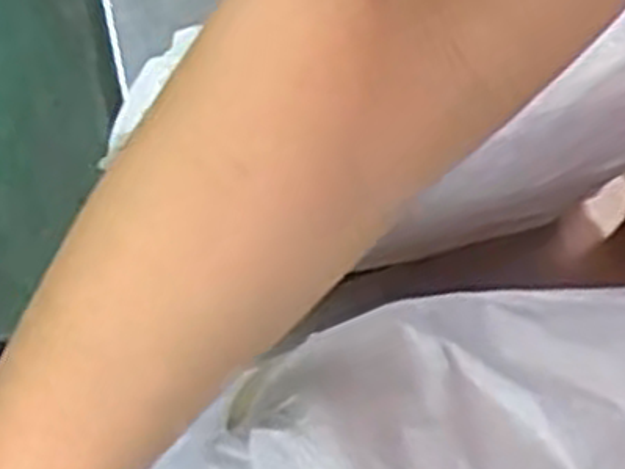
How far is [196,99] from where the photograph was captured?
263 millimetres

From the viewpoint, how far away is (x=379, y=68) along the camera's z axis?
0.26m

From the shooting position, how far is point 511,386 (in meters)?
0.35

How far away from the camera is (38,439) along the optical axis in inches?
10.14

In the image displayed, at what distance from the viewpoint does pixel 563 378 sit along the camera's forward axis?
35.2cm

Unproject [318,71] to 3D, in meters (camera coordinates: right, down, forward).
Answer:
(0.001, -0.037, 0.256)

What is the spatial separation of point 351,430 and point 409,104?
9.9 centimetres

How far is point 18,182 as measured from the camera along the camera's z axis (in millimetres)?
542

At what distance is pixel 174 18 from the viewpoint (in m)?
0.58

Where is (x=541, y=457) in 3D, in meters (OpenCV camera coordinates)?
(0.065, 0.065, 0.337)

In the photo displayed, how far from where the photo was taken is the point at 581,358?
0.36 m

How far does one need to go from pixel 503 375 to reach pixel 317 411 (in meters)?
0.06

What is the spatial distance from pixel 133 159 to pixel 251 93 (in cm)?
3.3

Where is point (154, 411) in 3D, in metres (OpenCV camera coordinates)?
(-0.038, 0.043, 0.268)

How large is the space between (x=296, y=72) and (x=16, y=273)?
30.9cm

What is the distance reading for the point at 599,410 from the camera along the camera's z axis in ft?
1.14
